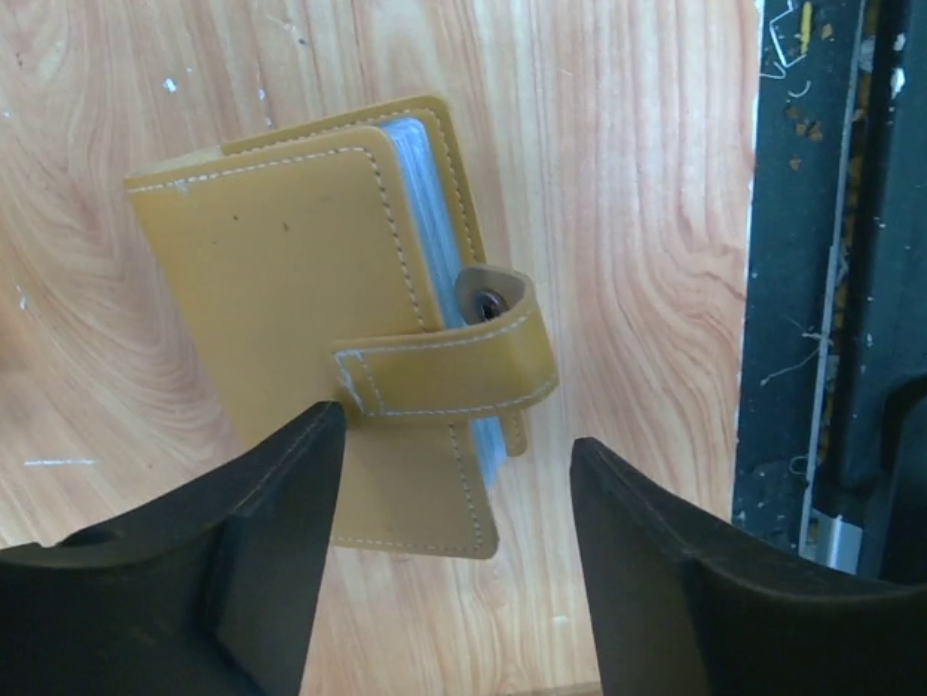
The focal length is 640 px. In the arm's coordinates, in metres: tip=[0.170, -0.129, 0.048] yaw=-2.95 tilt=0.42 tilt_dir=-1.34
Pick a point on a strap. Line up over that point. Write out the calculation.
Strap: at (449, 372)
Spot straight below the gripper: (455, 443)
Gap right in the picture ≈ -0.002 m
Gap up in the picture ≈ 0.024 m
Picture right, in the arm's axes = (cos(yaw), sin(yaw)) = (cos(-2.95), sin(-2.95)) = (-0.982, -0.190)
Picture up, in the arm's axes = (-sin(yaw), cos(yaw)) = (0.190, -0.982)
Move = gap right × picture right + gap up × picture up = -0.002 × (-0.982, -0.190) + 0.024 × (0.190, -0.982) = (0.007, -0.023) m
Goal = tip + move = (0.170, -0.129) + (0.007, -0.023) = (0.177, -0.152) m
Length of the move = √(0.007² + (-0.023)²) = 0.024 m
Lined up to begin with (within 0.02 m)? 0.024 ≥ 0.02, so no
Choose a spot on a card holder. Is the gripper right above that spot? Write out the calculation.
Card holder: at (308, 298)
Spot straight below the gripper: (455, 443)
Gap right in the picture ≈ -0.031 m
Gap up in the picture ≈ 0.036 m
Picture right, in the arm's axes = (cos(yaw), sin(yaw)) = (cos(-2.95), sin(-2.95)) = (-0.982, -0.190)
Picture up, in the arm's axes = (-sin(yaw), cos(yaw)) = (0.190, -0.982)
Move = gap right × picture right + gap up × picture up = -0.031 × (-0.982, -0.190) + 0.036 × (0.190, -0.982) = (0.037, -0.029) m
Goal = tip + move = (0.170, -0.129) + (0.037, -0.029) = (0.207, -0.158) m
Length of the move = √(0.037² + (-0.029)²) = 0.047 m
Lined up (within 0.02 m)? 0.047 ≥ 0.02, so no
